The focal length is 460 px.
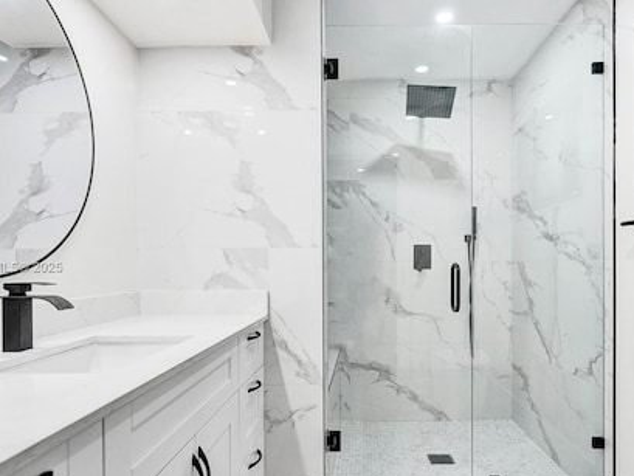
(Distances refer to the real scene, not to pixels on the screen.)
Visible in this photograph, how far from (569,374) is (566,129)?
4.08 feet

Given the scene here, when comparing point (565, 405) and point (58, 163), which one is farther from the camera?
point (565, 405)

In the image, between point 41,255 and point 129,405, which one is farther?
point 41,255

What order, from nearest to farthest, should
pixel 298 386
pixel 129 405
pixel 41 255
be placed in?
pixel 129 405
pixel 41 255
pixel 298 386

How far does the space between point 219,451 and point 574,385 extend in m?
1.77

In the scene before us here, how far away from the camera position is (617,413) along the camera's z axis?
1.92 m

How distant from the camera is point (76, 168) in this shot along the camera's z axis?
175 cm

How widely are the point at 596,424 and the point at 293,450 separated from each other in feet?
4.71

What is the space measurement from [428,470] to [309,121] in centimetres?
176

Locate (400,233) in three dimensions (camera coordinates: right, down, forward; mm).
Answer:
(439, -20, 2339)

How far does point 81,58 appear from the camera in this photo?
1.81 metres

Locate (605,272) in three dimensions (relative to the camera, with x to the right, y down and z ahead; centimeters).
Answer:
(135, 16, 202)

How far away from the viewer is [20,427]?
2.16ft

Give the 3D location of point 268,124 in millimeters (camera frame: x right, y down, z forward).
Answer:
(-206, -503, 2131)

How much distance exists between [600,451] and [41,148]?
2.60 meters

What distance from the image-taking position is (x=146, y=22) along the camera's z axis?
78.4 inches

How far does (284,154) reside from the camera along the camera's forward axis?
6.94ft

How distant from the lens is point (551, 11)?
7.91 ft

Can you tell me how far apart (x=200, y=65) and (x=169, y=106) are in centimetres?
23

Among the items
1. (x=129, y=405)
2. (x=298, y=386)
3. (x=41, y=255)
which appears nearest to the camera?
(x=129, y=405)

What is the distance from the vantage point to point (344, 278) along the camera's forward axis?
2.31 metres

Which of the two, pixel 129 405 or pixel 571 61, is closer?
pixel 129 405

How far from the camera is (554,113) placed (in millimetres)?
2323
